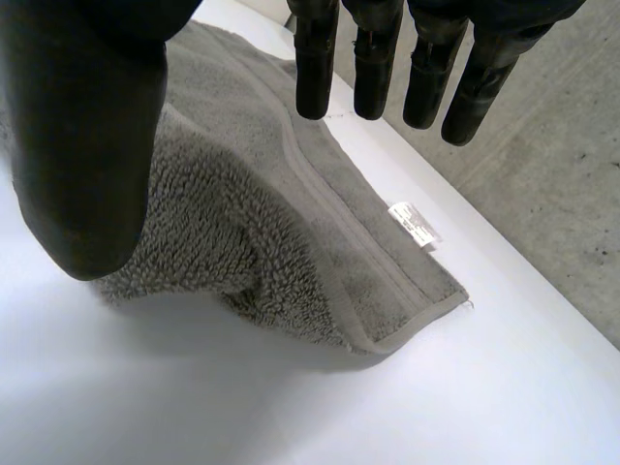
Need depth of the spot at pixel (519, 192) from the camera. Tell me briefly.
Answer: The camera sees the spot at pixel (519, 192) at a depth of 57.9 cm.
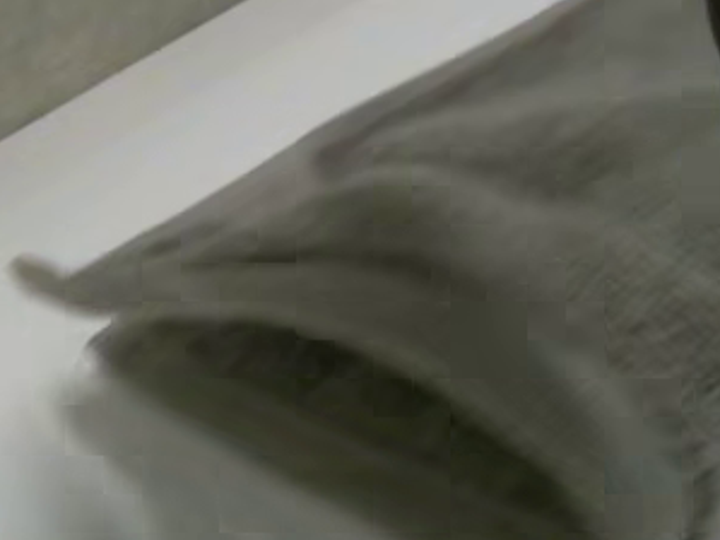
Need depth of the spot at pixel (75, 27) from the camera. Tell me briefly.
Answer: The camera sees the spot at pixel (75, 27) at a depth of 64.7 cm.
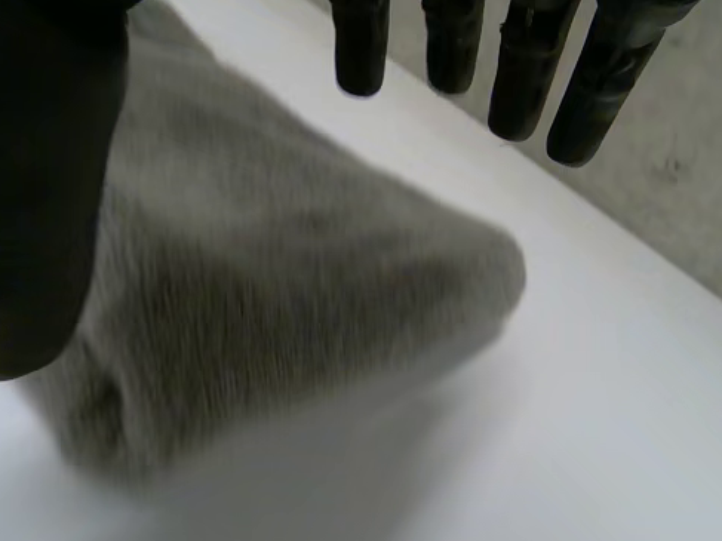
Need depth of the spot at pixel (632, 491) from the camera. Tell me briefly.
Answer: The camera sees the spot at pixel (632, 491) at a depth of 33.9 cm.
